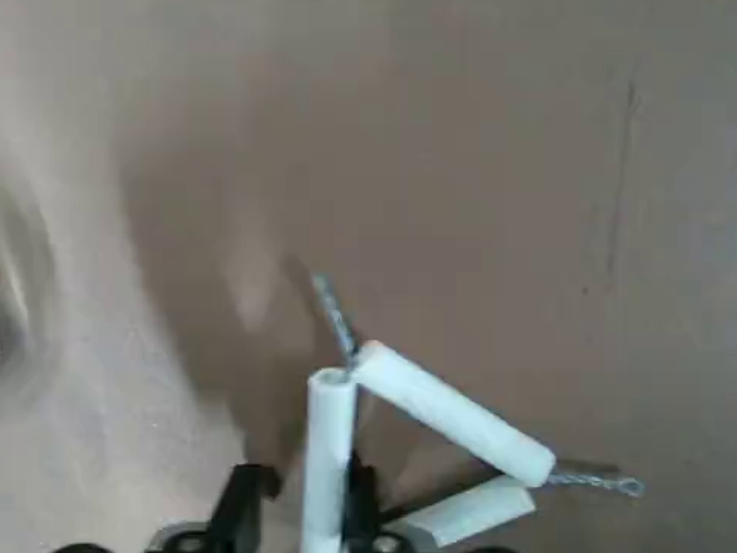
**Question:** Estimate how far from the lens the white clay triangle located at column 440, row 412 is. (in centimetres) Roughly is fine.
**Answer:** 15 cm.

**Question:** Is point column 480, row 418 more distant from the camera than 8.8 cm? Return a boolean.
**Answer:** True

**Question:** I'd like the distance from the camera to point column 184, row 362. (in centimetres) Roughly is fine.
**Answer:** 15 cm.

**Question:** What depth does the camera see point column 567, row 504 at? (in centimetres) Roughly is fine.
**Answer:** 16 cm.

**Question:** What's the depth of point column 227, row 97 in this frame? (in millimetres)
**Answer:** 127 mm.

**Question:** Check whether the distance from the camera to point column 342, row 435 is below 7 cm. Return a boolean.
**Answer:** False

